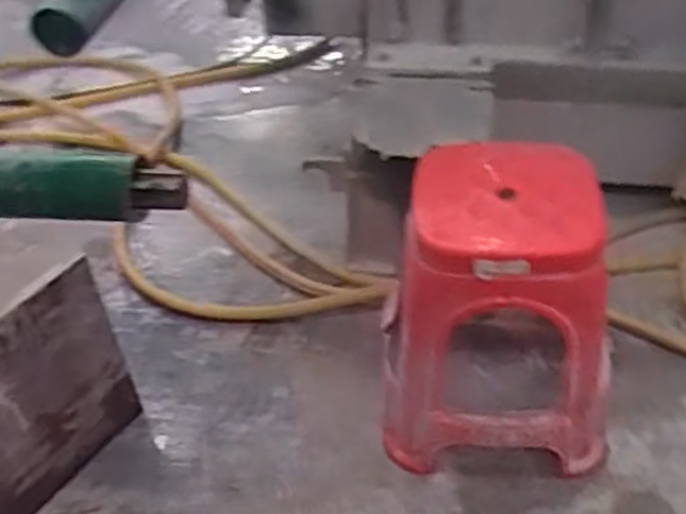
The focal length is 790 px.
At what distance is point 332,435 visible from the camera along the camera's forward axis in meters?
1.44

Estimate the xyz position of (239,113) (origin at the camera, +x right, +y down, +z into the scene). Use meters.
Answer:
(-0.299, -0.419, 2.328)

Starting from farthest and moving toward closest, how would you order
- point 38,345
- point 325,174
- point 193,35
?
point 193,35 → point 325,174 → point 38,345

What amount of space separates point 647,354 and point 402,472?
561 mm

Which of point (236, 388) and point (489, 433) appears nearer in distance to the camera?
point (489, 433)

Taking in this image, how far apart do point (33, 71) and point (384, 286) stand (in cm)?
146.8

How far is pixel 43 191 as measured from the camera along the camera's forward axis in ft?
3.27

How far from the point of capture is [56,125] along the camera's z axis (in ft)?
7.33

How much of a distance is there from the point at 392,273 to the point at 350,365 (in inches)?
8.46

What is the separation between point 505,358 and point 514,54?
0.62m

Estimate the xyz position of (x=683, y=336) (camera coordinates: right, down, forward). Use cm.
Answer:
(70.3, 16.4, 160.5)

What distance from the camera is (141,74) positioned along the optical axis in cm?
236.4

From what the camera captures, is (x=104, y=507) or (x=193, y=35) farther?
(x=193, y=35)

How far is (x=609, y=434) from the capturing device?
56.30 inches

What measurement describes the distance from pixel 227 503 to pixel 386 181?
0.70m

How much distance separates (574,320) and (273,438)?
2.024ft

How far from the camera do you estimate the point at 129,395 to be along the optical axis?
1.45 m

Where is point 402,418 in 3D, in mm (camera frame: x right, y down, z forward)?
(104, 283, 1379)

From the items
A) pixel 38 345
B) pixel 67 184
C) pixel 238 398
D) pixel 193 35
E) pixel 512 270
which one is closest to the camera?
pixel 67 184

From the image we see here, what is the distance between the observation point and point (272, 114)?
2.25 meters

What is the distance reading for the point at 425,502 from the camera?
4.420ft

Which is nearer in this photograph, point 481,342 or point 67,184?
point 67,184

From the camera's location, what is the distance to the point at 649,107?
1666mm
